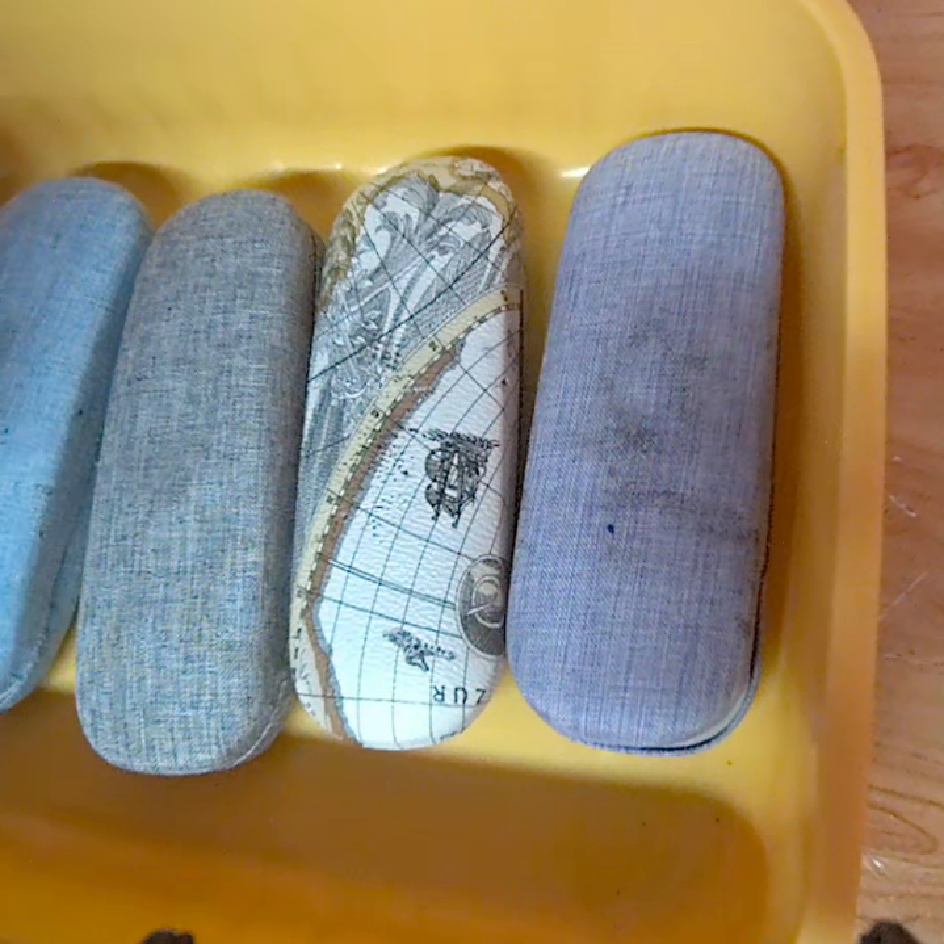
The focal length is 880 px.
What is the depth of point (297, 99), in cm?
28.5
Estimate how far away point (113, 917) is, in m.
0.217
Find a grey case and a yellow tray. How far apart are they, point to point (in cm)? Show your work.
Grey case: pixel (646, 495), depth ~ 21.3 cm
Yellow tray: pixel (523, 938), depth ~ 22.2 cm
Gap across the image ~ 10.8 cm
Depth gap = 22.2 - 21.3 = 0.9 cm
Distance = sqrt(gap across the image**2 + depth gap**2) = sqrt(10.8**2 + 0.9**2) = 10.8 cm
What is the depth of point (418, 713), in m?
0.216
